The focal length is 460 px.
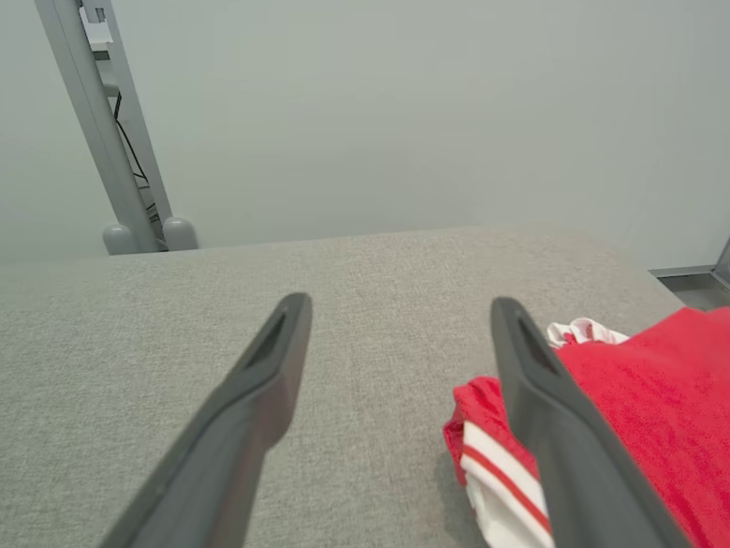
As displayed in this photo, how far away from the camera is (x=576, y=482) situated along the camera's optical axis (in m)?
0.065

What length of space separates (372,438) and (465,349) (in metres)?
0.082

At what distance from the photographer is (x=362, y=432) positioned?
226 millimetres

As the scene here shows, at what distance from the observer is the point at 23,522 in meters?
0.195

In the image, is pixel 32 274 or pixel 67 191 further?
pixel 67 191

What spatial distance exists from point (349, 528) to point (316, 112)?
20.66 inches

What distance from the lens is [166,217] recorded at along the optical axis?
668mm

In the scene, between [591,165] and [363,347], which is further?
[591,165]

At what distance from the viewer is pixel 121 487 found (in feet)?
0.676

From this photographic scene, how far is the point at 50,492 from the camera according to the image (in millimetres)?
205

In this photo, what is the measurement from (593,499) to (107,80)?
0.653 meters

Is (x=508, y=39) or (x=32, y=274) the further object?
(x=508, y=39)

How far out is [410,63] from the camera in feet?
1.915

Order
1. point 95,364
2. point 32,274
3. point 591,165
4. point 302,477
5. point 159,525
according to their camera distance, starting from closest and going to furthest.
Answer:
point 159,525
point 302,477
point 95,364
point 32,274
point 591,165

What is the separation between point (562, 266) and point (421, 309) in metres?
0.130

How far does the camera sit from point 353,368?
261 mm

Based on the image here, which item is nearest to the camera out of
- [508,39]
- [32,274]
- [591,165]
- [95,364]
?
[95,364]

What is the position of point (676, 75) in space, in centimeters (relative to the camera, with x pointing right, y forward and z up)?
(44.7, 62.6, 28.7)

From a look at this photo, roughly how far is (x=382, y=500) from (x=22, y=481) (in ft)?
0.522

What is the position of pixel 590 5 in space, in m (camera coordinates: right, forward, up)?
(0.284, 0.561, 0.340)

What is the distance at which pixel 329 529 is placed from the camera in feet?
0.620

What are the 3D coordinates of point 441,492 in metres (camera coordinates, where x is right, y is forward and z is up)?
(0.034, 0.200, -0.097)

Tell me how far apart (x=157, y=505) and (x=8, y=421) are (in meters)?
0.235
